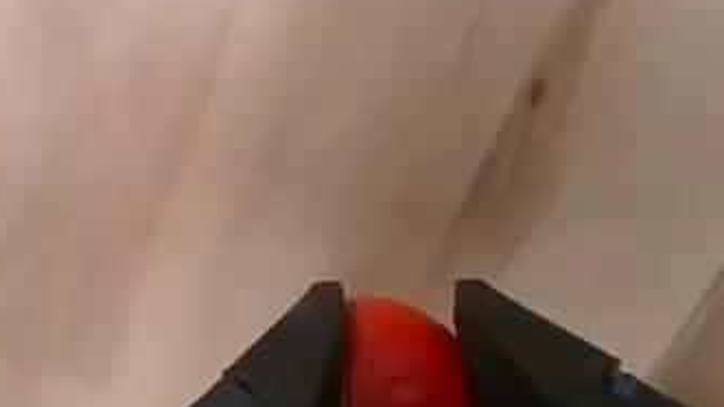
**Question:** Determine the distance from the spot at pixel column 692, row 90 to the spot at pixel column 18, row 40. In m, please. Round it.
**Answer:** 0.11

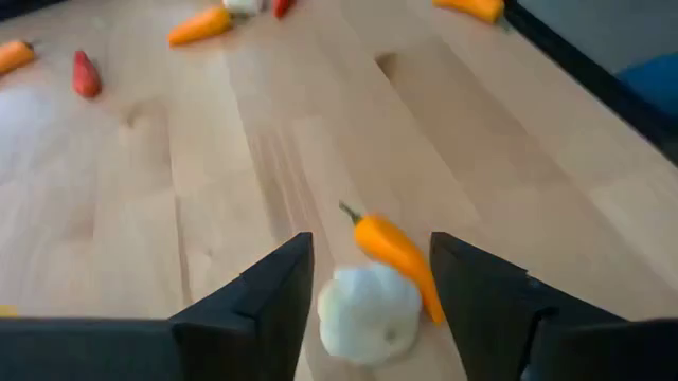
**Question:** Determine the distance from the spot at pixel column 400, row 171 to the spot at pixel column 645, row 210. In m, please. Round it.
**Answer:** 0.11

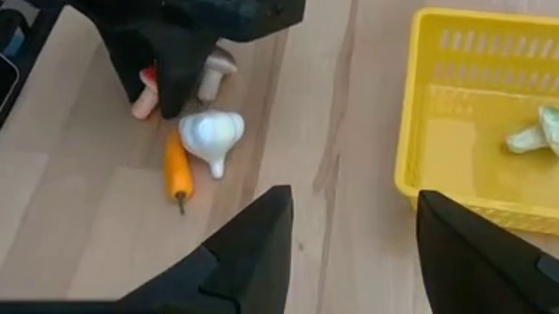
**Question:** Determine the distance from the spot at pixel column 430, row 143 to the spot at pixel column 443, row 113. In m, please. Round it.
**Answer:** 0.02

